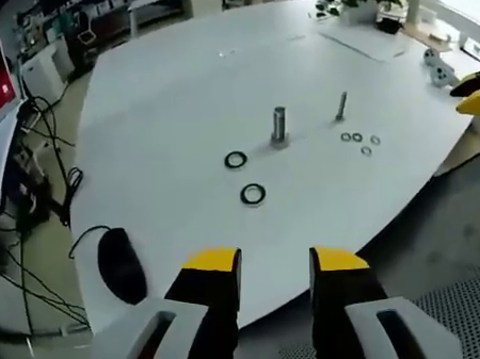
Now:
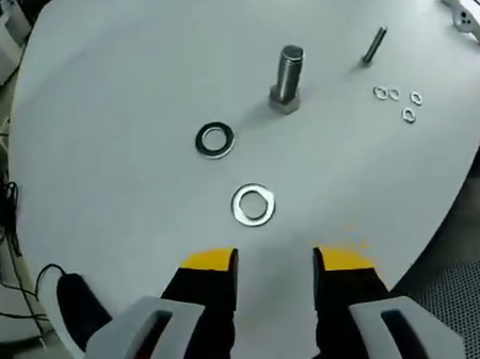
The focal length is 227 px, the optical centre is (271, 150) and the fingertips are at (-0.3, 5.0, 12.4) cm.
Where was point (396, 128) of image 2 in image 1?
[356, 159]
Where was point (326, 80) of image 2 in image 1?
[311, 128]
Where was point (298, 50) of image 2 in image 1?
[282, 109]
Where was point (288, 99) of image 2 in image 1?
[281, 139]
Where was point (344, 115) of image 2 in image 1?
[318, 150]
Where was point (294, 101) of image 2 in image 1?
[285, 141]
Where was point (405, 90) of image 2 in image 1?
[367, 133]
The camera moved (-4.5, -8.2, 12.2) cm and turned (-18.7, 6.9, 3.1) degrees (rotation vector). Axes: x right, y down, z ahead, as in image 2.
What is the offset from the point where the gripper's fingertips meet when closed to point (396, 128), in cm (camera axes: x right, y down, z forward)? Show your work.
In image 1: (356, 159)
Lens distortion: too large to triangulate
Depth by eye ≈ 21.9 cm
Right of the camera ≈ 13.5 cm
Down from the camera ≈ -2.4 cm
From the fingertips = (right, down, depth) - fingertips = (13.5, -2.4, 21.9) - (-0.3, 5.0, 12.4) = (13.8, -7.4, 9.5) cm
Would the fingertips close on that exact spot? no
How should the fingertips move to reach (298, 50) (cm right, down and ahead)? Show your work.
In image 1: (282, 109)
Lens distortion: small
Without the rotation = (282, 109) rotated by (18.7, -6.9, -3.1) degrees = (249, 24)
Shift in x = 249 - 298 = -49 px
Pixels from centre = 249 - 271 = -22 px
Depth = (focal length × move right - pixels from centre × move ahead) / shift = (227 × (-4.5) - (-22) × 12.2) / (-49) = (-1021.5 - (-268.4)) / (-49) = -753.1 / (-49) = 15.4 cm
Right of the camera ≈ 1.9 cm
Down from the camera ≈ -7.2 cm
From the fingertips = (right, down, depth) - fingertips = (1.9, -7.2, 15.4) - (-0.3, 5.0, 12.4) = (2.2, -12.2, 3.0) cm
Would the fingertips close on that exact spot? no
